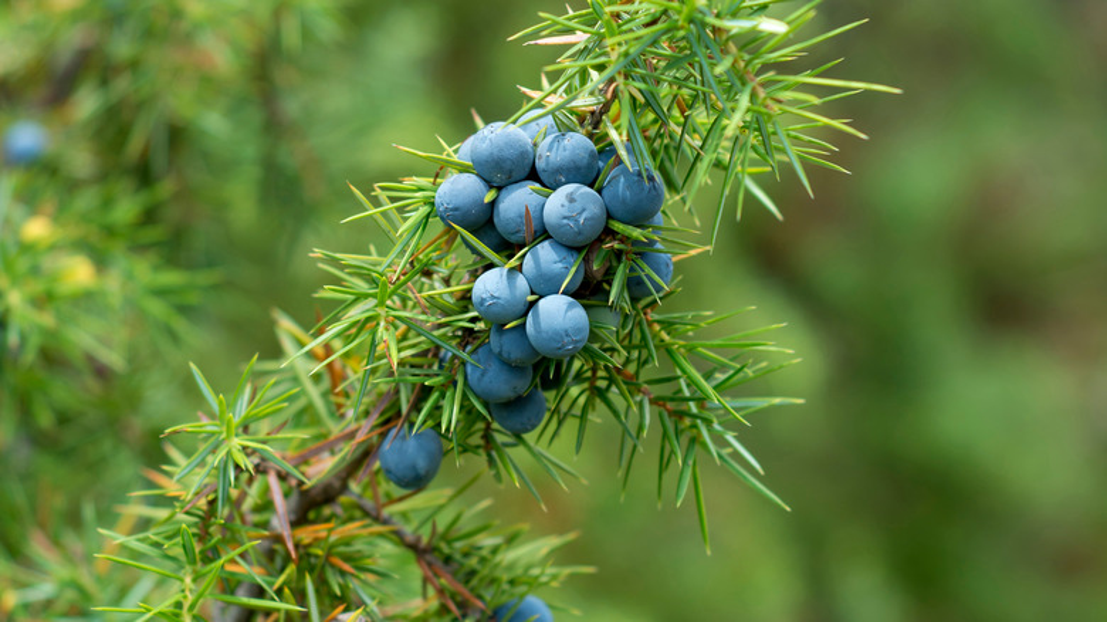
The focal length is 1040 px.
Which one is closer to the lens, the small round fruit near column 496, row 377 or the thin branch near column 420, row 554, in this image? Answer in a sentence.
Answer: It's the small round fruit.
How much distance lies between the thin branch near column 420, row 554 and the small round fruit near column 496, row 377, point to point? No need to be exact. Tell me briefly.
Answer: Roughly 4 cm.
